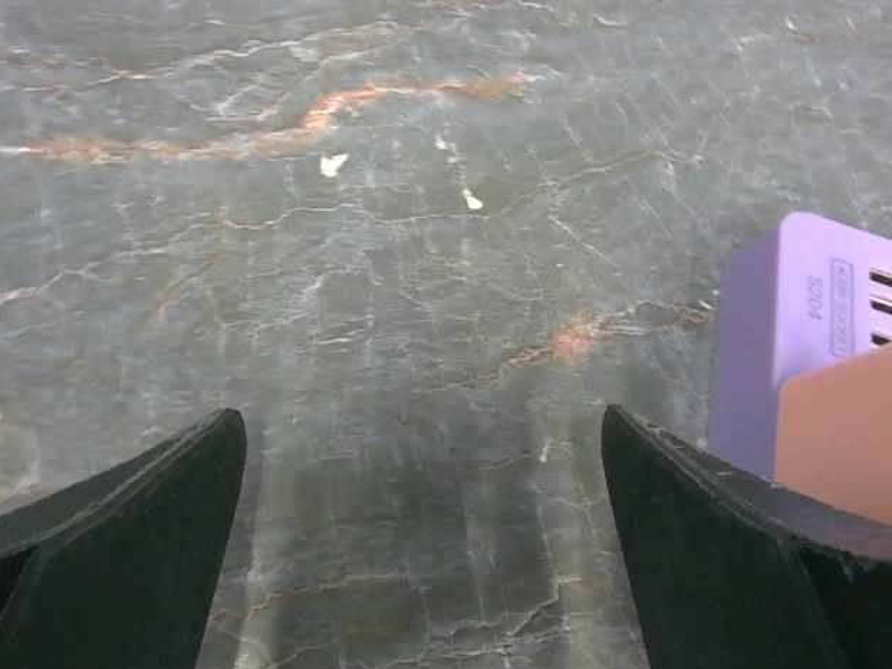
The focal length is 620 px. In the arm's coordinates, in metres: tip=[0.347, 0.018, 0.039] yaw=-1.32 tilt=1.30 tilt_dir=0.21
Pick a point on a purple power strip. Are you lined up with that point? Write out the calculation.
Purple power strip: pixel (825, 295)
Where the gripper would land if it went straight down: (409, 452)
Gap right in the image ≈ 0.119 m
Gap up in the image ≈ 0.042 m
Image right, in the arm's axes = (cos(yaw), sin(yaw)) = (cos(-1.32), sin(-1.32)) = (0.248, -0.969)
Image up, in the arm's axes = (-sin(yaw), cos(yaw)) = (0.969, 0.248)
Move = gap right · image right + gap up · image up = 0.119 · (0.248, -0.969) + 0.042 · (0.969, 0.248) = (0.070, -0.105) m
Target = tip + move = (0.347, 0.018) + (0.070, -0.105) = (0.417, -0.087) m
Length of the move = √(0.070² + (-0.105)²) = 0.126 m
Lined up (within 0.02 m)? 0.126 ≥ 0.02, so no
